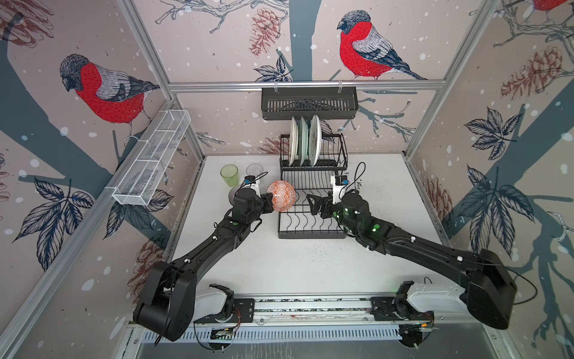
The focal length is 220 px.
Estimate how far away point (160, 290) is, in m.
0.458
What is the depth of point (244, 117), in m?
1.096
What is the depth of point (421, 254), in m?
0.496
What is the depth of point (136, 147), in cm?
76.0
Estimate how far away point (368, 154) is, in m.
1.255
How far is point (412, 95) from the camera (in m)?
1.007
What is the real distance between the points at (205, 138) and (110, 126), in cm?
51.8
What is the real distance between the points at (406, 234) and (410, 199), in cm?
57.6
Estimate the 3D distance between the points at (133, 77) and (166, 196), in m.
0.483
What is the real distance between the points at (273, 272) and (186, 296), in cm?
46.9
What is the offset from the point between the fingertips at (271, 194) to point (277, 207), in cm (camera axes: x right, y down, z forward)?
2.6, 4.6, -2.8
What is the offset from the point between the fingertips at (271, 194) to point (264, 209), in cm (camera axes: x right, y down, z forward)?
-1.4, 4.4, -9.4
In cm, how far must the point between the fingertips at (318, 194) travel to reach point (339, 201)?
10.6
